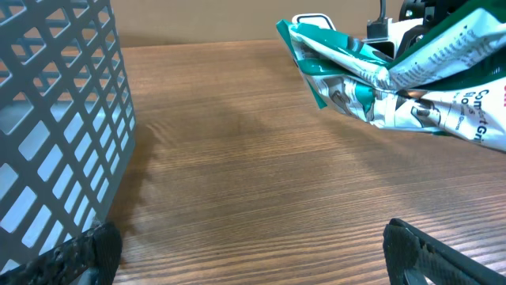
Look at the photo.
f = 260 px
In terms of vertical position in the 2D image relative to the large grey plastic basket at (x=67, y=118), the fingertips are further down.
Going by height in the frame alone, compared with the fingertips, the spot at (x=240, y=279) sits lower.
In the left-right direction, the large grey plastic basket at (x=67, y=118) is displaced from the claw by 141 mm left.
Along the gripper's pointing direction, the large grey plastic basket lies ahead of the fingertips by 111 mm.
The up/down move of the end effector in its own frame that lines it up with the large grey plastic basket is 4 mm up.
